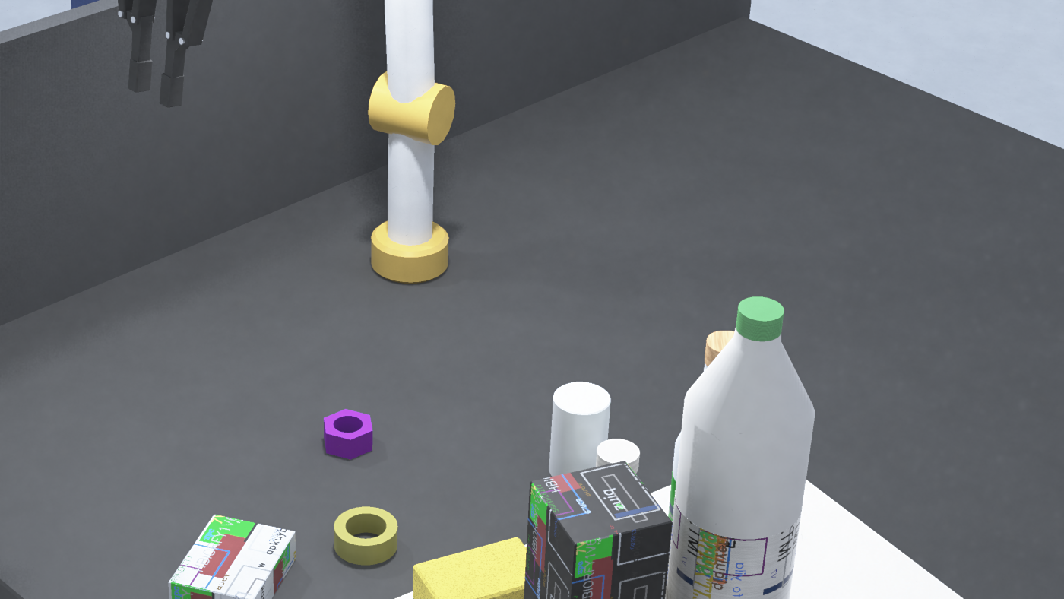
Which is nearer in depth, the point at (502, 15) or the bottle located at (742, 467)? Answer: the bottle located at (742, 467)
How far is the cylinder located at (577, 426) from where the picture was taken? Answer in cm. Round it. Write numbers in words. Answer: one hundred seventy centimetres
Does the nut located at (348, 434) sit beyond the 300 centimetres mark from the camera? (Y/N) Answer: N
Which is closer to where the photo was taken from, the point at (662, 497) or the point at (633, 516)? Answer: the point at (633, 516)
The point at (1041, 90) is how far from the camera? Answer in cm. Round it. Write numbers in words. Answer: four hundred fifty-two centimetres
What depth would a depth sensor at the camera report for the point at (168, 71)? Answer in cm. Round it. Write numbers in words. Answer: one hundred fifty centimetres
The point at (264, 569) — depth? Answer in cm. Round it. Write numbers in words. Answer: one hundred fifty-eight centimetres
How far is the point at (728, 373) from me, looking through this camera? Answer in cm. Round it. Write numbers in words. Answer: one hundred forty centimetres
